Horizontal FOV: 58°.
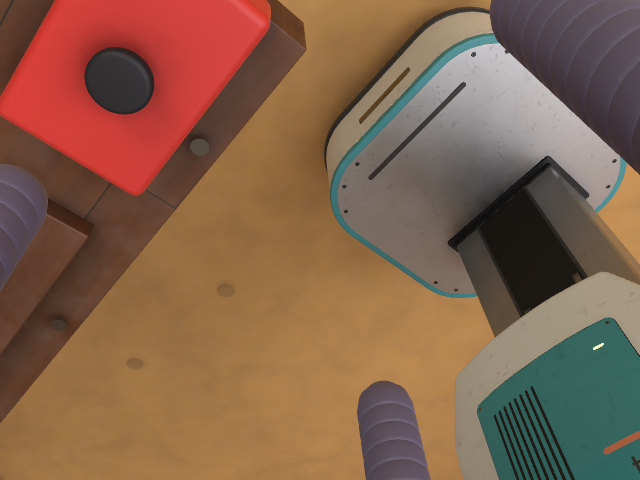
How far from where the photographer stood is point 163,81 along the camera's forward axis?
406 mm

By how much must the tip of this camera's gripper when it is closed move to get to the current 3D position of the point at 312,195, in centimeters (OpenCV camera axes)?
(-1.6, -10.6, 129.4)

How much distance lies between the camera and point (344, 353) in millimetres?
1765

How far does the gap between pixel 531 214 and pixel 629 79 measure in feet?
3.506

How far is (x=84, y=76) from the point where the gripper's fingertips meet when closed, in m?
0.297

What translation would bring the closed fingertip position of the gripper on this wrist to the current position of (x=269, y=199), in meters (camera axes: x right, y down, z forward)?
(-0.123, -0.096, 1.294)

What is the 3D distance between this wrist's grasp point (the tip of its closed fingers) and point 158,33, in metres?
0.299

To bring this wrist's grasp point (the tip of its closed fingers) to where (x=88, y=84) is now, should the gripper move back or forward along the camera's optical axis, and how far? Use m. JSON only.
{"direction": "forward", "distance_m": 0.235}

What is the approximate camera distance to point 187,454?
6.605ft

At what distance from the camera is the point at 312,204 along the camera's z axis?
4.756ft

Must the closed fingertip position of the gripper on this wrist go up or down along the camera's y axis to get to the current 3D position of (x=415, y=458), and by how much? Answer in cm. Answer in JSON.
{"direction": "down", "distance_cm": 6.2}

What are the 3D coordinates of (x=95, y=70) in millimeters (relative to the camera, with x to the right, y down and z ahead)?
(-145, -110, 371)

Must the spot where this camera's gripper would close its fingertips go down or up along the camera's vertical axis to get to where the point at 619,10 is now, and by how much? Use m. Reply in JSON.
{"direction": "up", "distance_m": 0.025}

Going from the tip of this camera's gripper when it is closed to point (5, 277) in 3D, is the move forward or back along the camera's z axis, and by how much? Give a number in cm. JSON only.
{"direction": "back", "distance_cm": 3.4}

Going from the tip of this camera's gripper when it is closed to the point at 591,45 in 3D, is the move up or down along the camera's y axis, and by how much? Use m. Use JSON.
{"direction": "up", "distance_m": 0.020}

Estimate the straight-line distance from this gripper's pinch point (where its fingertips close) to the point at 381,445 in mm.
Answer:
64

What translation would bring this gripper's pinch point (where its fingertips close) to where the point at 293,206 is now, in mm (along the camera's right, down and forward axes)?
(-64, -80, 1309)

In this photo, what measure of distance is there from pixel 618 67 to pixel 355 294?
1.573 meters

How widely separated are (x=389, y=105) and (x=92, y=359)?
1.210 meters

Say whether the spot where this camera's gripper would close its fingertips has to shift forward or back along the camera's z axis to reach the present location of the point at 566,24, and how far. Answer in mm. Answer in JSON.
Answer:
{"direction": "back", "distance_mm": 59}
